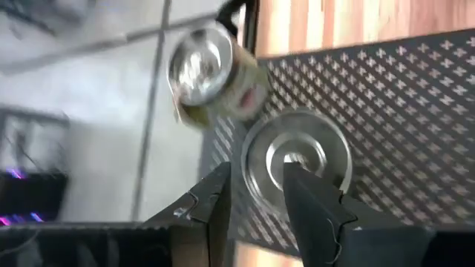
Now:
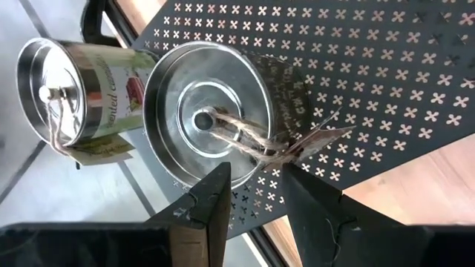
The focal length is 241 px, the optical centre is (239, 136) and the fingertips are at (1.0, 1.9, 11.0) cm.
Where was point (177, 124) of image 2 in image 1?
[266, 151]
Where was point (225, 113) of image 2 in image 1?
[308, 167]
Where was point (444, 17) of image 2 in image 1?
out of view
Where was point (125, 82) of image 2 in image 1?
[246, 89]
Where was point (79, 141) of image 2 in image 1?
[191, 103]
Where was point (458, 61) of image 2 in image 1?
out of view
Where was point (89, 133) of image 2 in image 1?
[202, 104]
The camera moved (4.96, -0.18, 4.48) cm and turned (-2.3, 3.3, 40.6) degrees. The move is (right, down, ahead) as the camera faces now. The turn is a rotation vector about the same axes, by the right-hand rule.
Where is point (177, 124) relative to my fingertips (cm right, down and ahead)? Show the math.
Same point in image 1: (266, 151)
Lens distortion: small
With the camera's turn undone = (266, 151) rotated by (2.3, -3.3, -40.6) degrees = (253, 126)
Shift in x = 253 - 177 = 76 px
Pixels from centre = 253 - 239 = 14 px
Depth = (focal length * move right - pixels from centre * move ahead) / shift = (241 * 4.96 - 14 * 4.48) / 76 = (1195.36 - 62.72) / 76 = 1132.64 / 76 = 14.9 cm
Right of the camera = (x - centre x) * depth / focal length = (177 - 239) * 14.9 / 241 = -3.8 cm
Down from the camera = (y - centre y) * depth / focal length = (124 - 136) * 14.9 / 241 = -0.7 cm
From the fingertips = (right, down, depth) - fingertips = (-3.8, -0.7, 14.9) - (1.0, 1.9, 11.0) = (-4.8, -2.6, 3.9) cm
Is that point where the fingertips would close? no
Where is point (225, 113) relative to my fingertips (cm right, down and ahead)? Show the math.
Same point in image 1: (308, 167)
Lens distortion: small
With the camera's turn undone = (308, 167) rotated by (2.3, -3.3, -40.6) degrees = (294, 111)
Shift in x = 294 - 225 = 69 px
Pixels from centre = 294 - 239 = 55 px
Depth = (focal length * move right - pixels from centre * move ahead) / shift = (241 * 4.96 - 55 * 4.48) / 69 = (1195.36 - 246.4) / 69 = 948.96 / 69 = 13.8 cm
Right of the camera = (x - centre x) * depth / focal length = (225 - 239) * 13.8 / 241 = -0.8 cm
Down from the camera = (y - centre y) * depth / focal length = (113 - 136) * 13.8 / 241 = -1.3 cm
From the fingertips = (right, down, depth) - fingertips = (-0.8, -1.3, 13.8) - (1.0, 1.9, 11.0) = (-1.8, -3.2, 2.8) cm
Is that point where the fingertips would close? no
